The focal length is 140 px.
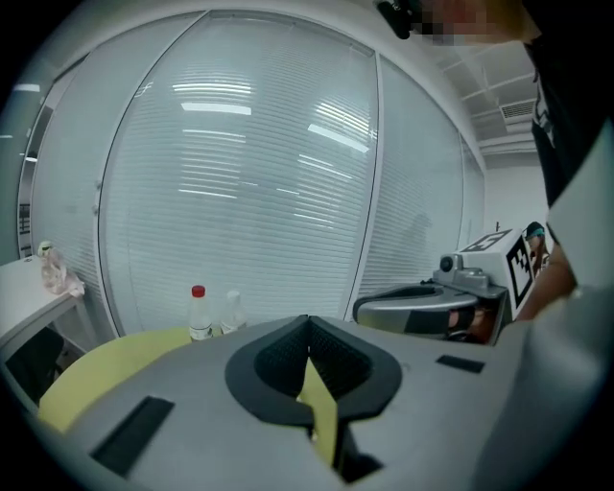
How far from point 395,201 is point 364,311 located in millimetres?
663

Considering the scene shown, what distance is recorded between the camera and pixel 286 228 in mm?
494

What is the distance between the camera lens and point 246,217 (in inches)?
17.64

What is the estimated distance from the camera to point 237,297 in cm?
31.3

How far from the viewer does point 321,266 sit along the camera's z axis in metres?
0.563

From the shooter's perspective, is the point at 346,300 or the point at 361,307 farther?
the point at 346,300

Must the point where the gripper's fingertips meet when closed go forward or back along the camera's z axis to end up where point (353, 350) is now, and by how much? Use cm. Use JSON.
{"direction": "back", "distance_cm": 4.9}

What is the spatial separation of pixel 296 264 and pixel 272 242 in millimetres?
121

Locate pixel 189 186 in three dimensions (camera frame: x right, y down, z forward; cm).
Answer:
(-37.9, -18.9, 37.2)

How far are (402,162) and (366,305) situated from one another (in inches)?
30.67

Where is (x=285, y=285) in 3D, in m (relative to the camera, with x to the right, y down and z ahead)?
(-0.083, 0.153, 0.533)

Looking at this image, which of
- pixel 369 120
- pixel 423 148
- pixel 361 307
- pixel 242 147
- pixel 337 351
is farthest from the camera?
pixel 423 148

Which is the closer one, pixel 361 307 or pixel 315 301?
pixel 361 307

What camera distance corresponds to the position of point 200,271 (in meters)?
0.430

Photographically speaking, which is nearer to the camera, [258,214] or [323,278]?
[258,214]

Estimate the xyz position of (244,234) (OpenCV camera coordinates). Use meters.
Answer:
(-0.209, -0.035, 0.456)

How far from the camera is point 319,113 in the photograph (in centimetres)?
44.4

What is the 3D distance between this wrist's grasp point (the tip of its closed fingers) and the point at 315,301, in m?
0.514

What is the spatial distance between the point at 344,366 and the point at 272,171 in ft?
1.673

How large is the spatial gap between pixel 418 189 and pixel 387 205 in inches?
11.00

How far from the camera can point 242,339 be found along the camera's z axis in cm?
6.6

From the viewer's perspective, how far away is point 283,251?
50.7 centimetres

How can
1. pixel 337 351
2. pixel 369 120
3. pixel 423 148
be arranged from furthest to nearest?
pixel 423 148 → pixel 369 120 → pixel 337 351

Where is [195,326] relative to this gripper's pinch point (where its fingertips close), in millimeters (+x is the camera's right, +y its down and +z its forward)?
(-283, 148, 165)

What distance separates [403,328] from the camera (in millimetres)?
90

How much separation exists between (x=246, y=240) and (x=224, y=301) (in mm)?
246

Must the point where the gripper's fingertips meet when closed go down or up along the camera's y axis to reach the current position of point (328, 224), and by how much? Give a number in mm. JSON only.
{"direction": "up", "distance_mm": 129}
